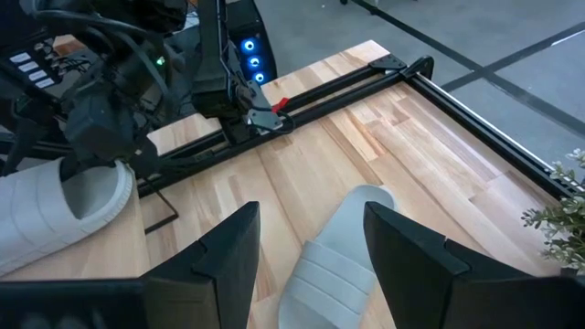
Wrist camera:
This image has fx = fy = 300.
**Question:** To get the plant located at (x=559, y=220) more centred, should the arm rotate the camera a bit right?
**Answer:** yes

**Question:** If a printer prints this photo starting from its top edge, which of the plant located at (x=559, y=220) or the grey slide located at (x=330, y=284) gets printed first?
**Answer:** the plant

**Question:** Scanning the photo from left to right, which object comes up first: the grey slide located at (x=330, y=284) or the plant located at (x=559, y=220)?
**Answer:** the grey slide

